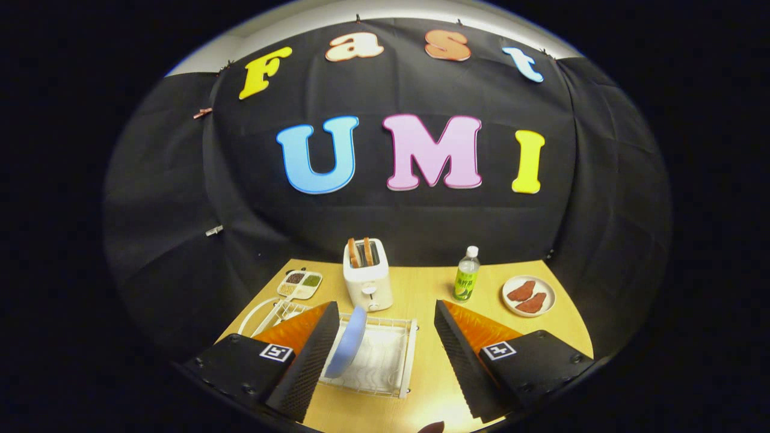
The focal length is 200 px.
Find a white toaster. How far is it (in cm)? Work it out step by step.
Position in the image: (367, 278)
Edges: (344, 278), (388, 272)
Span in pixels = sqrt((388 - 344)^2 + (278 - 272)^2) = 44 px
Physical span ≈ 11.3 cm
Depth = focal length * physical span / span in pixels = 200 * 11.3 / 44 = 51.4 cm
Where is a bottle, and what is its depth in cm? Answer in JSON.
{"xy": [469, 265], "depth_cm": 48.4}
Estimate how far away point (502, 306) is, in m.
0.491
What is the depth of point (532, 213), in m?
0.687
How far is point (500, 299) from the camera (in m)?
0.520
